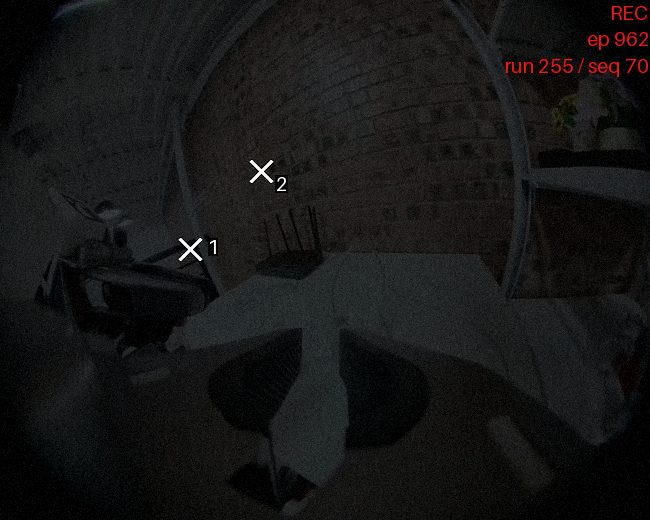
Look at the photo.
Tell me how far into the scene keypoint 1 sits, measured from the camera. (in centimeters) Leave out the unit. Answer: 139.3
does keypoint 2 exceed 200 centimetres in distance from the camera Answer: no
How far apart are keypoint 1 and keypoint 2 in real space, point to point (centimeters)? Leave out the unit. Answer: 138.4
